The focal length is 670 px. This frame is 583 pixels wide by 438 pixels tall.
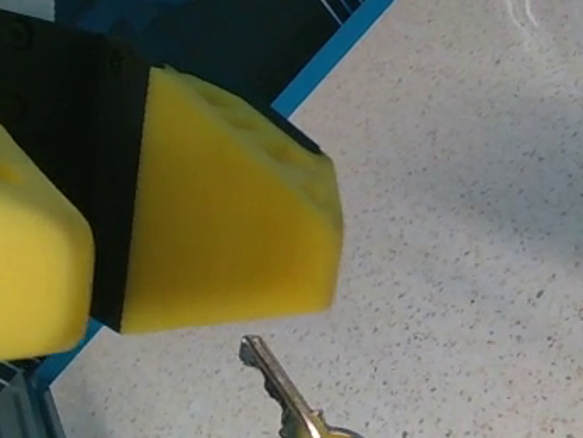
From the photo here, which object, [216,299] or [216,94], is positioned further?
[216,94]

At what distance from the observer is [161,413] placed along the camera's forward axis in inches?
19.90

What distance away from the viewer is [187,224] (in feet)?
0.426

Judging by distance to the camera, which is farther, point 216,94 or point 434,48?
point 434,48

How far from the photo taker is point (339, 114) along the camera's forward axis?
627mm

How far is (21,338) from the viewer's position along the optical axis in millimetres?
73

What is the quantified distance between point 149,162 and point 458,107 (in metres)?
0.410

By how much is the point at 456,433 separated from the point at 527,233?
128mm

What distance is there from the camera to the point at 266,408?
43.2 centimetres

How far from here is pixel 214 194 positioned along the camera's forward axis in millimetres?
125

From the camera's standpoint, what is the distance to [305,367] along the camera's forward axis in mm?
434

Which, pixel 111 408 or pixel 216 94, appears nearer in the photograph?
pixel 216 94

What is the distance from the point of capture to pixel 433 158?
19.22 inches

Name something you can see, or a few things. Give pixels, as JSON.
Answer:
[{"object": "key", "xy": [288, 398]}]

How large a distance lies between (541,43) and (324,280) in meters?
0.450

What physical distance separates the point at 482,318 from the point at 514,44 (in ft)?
0.834

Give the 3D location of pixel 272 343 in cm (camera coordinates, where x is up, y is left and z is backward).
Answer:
(-8.9, 1.3, -47.4)

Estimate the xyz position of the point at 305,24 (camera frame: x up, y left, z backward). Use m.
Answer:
(0.220, -0.018, -0.766)
